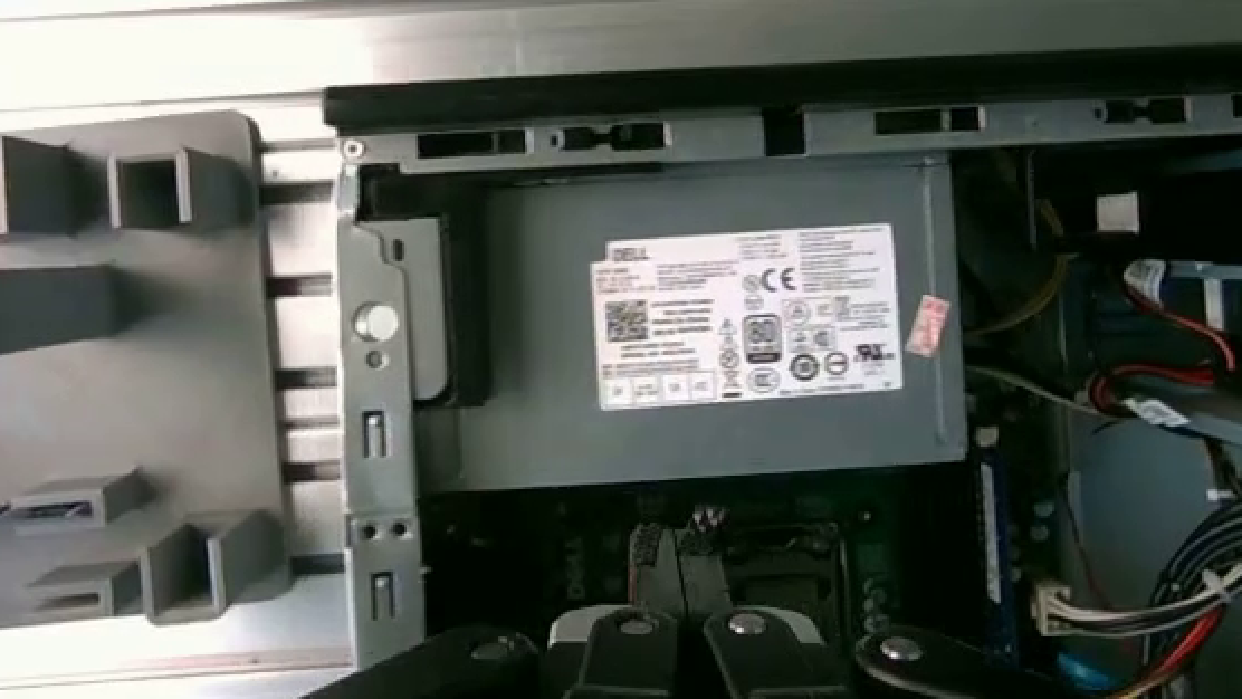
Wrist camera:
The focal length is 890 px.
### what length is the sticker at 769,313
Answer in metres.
0.078

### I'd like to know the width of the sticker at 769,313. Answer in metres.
0.041

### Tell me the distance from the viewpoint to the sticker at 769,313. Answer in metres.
0.226

